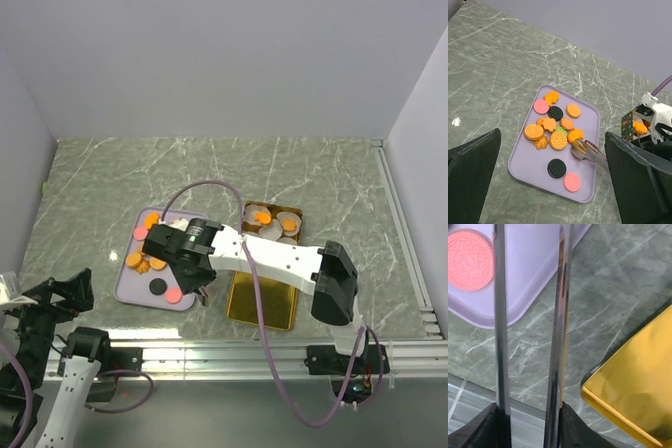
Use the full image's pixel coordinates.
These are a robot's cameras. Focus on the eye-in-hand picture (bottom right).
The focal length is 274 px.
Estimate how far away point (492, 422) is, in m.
0.123
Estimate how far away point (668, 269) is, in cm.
22.3
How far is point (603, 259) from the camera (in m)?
0.219
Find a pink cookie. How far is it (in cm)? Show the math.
Position in the image: (467, 259)
Endpoints: (466, 229), (466, 290)
Span in pixels = 290 - 229 = 61 px
Real span ≈ 4.5 cm
Depth = focal length × real span / span in pixels = 274 × 4.5 / 61 = 20.2 cm
